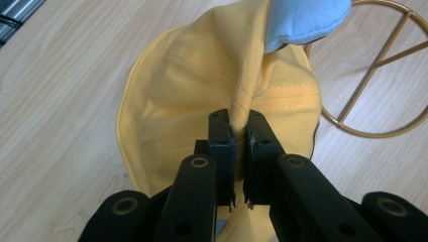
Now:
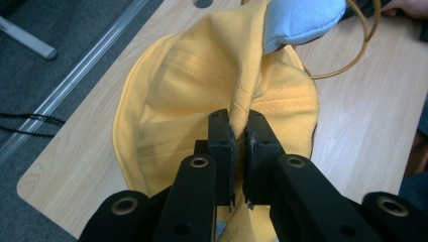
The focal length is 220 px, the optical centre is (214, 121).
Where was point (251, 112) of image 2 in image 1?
moved
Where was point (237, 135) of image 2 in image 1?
moved
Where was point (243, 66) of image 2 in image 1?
moved
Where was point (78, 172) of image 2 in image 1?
[15, 148]
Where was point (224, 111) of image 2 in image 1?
moved
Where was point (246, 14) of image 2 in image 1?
moved
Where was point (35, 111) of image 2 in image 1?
[4, 11]
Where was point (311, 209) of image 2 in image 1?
on the gripper
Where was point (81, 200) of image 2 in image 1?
[18, 194]
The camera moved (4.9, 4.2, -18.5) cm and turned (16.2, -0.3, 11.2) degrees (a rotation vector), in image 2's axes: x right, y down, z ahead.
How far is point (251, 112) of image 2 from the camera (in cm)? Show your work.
In image 1: it moved, so can't triangulate
Estimated depth ≈ 11.5 cm
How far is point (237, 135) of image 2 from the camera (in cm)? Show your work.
In image 1: it moved, so can't triangulate
Estimated depth ≈ 9.7 cm
